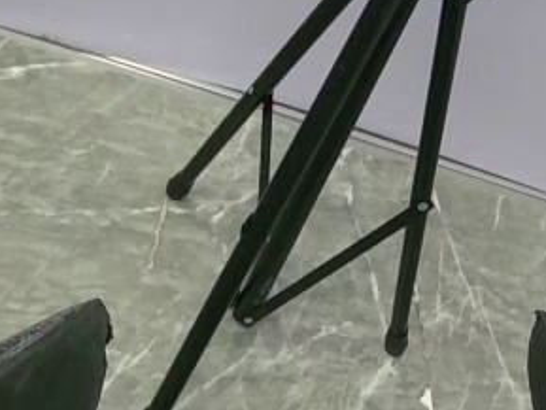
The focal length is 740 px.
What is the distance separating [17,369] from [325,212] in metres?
0.562

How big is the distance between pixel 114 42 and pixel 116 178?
174 mm

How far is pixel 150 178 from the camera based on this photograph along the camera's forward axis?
2.040 feet

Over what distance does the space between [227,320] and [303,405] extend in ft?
0.275

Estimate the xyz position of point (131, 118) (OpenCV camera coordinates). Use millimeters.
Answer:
(-122, -76, 667)

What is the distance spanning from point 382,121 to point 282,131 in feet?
0.381

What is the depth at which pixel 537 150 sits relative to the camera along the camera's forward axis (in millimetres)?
782

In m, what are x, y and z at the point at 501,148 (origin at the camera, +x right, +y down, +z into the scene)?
(0.248, -0.061, 0.783)

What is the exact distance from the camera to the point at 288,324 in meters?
0.561

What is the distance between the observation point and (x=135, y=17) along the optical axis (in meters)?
0.702

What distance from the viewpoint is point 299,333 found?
0.558 metres

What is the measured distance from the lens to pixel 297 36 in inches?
17.55

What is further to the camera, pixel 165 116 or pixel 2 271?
pixel 165 116

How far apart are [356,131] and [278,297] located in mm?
308

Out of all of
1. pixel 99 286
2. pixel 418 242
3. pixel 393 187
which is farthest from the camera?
pixel 393 187

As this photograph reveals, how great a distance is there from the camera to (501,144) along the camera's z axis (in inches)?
30.69

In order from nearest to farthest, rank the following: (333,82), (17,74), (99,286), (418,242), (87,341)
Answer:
(87,341) < (333,82) < (418,242) < (99,286) < (17,74)

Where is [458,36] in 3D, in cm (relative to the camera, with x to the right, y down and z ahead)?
(9.6, -8.7, 37.9)

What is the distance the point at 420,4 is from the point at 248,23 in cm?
16.0

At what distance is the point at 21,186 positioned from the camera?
57.0 centimetres

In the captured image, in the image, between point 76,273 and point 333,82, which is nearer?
point 333,82

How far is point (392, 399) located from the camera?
54.2 cm

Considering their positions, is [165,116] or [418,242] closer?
[418,242]
